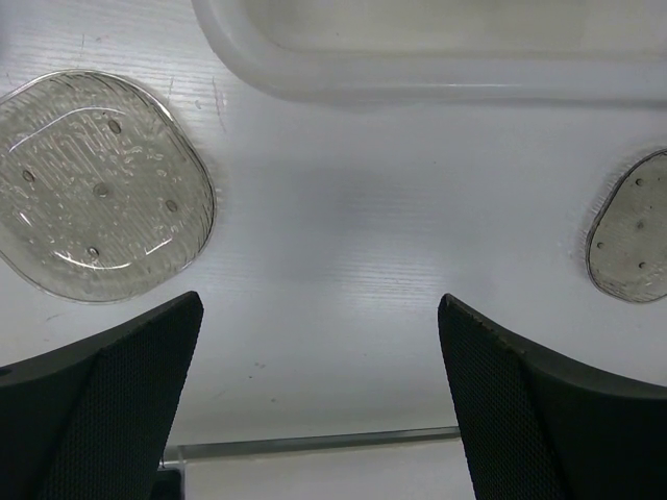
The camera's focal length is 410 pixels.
Query: How much left-right adjustment before the fingers are lined up with the round translucent greyish plate at column 107, row 193 (inches)? Answer in JSON. Count right as positive.
Result: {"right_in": -6.0}
Query: How far does the TCP still need to travel forward to reach the level of the round translucent greyish plate at column 107, row 193 (inches)? Answer in JSON.
Result: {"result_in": 5.1}
